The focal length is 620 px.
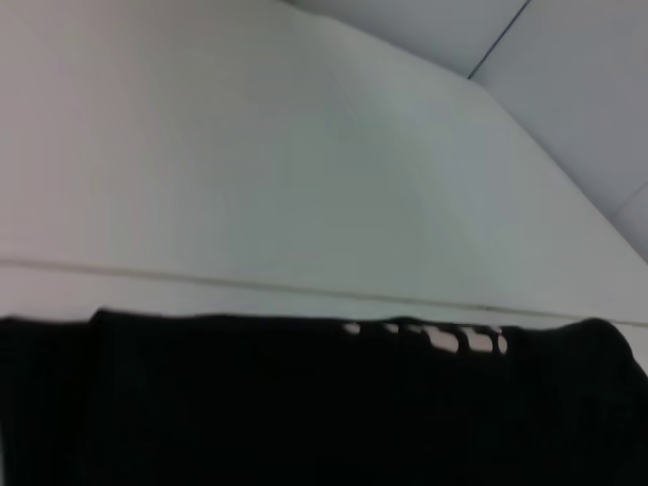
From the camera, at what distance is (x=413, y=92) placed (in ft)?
2.982

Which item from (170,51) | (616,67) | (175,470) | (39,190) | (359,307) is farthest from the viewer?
(616,67)

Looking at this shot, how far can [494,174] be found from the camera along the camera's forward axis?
83.0cm

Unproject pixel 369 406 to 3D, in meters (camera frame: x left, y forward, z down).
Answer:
(-0.031, 0.372, 0.096)

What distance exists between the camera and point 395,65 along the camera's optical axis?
0.962 meters

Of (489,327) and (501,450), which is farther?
(489,327)

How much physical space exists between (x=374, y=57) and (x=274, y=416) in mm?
725

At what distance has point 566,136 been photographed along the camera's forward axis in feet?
3.365

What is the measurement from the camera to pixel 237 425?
0.300 metres

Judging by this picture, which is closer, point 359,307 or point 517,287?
point 359,307

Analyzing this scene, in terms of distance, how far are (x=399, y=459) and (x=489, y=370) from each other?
0.147 meters

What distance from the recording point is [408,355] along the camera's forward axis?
1.403 ft

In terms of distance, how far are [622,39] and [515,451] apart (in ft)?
2.580

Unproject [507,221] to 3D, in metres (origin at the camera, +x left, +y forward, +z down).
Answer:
(-0.225, 0.731, -0.030)

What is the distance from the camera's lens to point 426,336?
0.438 meters

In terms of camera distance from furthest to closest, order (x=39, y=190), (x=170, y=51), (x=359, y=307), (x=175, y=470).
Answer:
(x=170, y=51) > (x=359, y=307) > (x=39, y=190) > (x=175, y=470)

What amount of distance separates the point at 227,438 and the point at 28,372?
92 millimetres

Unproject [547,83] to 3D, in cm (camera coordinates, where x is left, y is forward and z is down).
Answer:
(-38.9, 105.4, -27.7)

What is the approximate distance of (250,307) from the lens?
38.3cm

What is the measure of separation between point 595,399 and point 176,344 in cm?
37.4

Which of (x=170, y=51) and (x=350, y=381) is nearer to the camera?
(x=350, y=381)

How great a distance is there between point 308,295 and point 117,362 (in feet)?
0.577

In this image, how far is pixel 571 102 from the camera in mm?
1021
